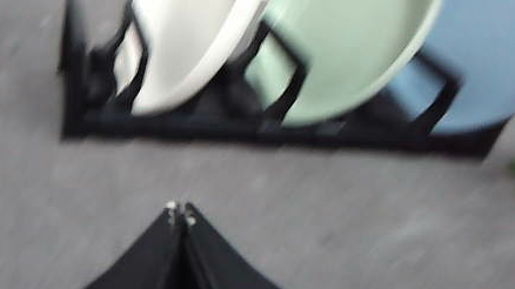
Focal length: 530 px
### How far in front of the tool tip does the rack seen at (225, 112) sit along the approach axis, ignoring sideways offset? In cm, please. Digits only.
33.4

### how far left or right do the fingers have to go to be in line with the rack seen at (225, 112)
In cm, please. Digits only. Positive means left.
-4.0

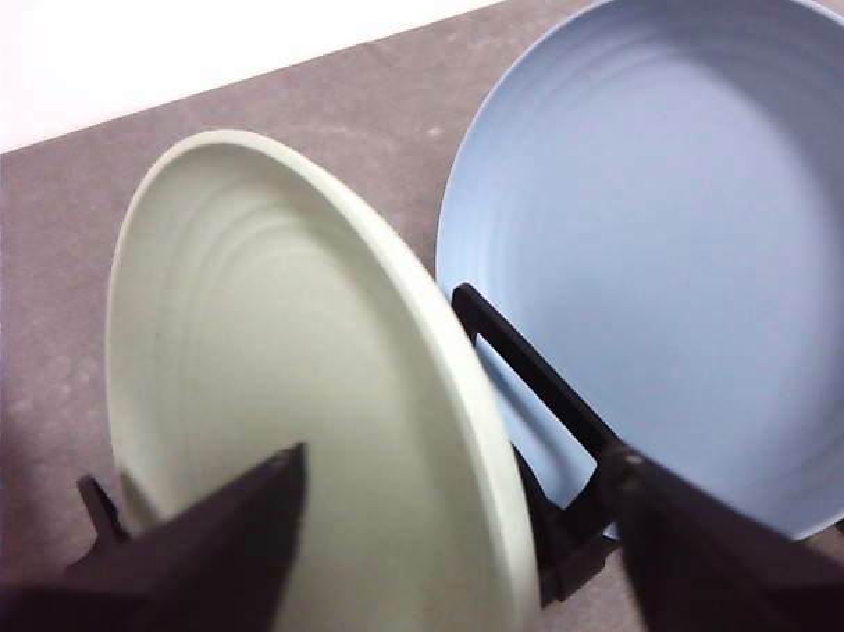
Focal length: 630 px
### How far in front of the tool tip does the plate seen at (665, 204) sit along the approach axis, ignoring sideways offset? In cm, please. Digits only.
12.7

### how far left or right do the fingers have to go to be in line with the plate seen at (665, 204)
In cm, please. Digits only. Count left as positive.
-8.0

